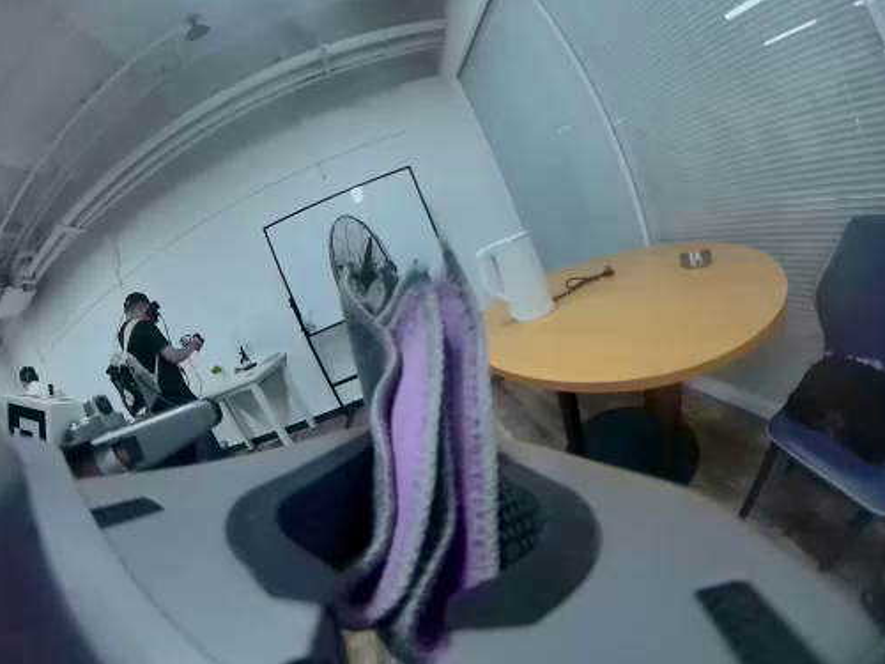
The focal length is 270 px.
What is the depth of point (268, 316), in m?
2.20
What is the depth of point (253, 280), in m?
2.16
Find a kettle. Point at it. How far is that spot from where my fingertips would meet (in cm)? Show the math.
Where the fingertips would meet: at (405, 420), depth ≈ 10.7 cm
Kettle: at (514, 277), depth ≈ 77.8 cm
Ahead = object depth - fingertip depth = 77.8 - 10.7 = 67.1 cm
Right of the fingertips ≈ 28.4 cm
Down from the fingertips ≈ -10.7 cm
Straight-line distance = √(ahead² + right² + down²) = √(67.1² + 28.4² + (-10.7)²) = 73.6 cm
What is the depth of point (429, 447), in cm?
7.0
